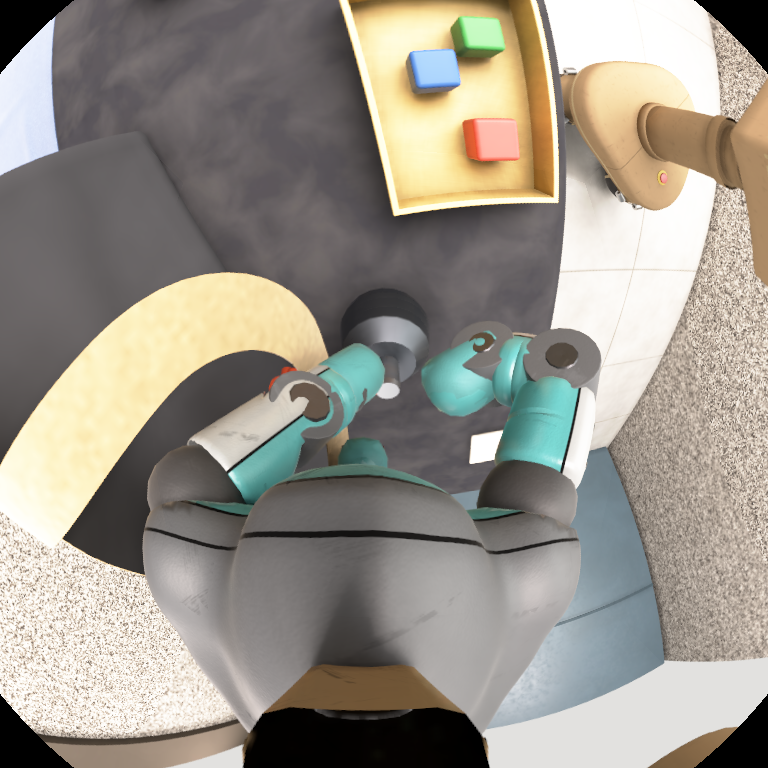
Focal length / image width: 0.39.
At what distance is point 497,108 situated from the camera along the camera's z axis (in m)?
0.123

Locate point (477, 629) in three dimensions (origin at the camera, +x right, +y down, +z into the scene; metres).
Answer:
(0.012, 0.032, 0.028)

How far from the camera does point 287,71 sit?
10.5 cm

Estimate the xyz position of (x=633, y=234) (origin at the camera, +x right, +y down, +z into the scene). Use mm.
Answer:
(1008, -604, 792)

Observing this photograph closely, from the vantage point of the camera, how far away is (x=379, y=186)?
173mm

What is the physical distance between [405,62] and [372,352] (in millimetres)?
180

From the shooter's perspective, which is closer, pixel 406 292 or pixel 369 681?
pixel 369 681

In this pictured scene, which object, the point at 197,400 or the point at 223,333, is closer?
the point at 223,333

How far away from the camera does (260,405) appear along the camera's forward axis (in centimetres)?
7.2

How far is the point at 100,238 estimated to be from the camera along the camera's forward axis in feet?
0.319

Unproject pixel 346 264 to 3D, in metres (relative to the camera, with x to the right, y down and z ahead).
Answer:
(-0.029, -0.093, 0.217)

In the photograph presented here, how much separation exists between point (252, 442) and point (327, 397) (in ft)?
0.091

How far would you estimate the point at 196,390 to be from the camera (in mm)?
169

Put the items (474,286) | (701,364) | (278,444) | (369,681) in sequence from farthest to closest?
1. (701,364)
2. (474,286)
3. (278,444)
4. (369,681)

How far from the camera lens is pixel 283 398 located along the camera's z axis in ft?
0.249

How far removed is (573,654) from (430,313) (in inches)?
91.02

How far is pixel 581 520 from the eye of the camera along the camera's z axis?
169.7cm

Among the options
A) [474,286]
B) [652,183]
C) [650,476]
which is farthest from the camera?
[650,476]

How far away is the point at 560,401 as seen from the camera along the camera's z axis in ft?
0.204

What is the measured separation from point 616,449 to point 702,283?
1.544 meters

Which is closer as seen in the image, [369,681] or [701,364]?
[369,681]

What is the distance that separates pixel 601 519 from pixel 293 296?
8.176ft

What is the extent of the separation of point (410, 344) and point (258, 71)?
0.226 m
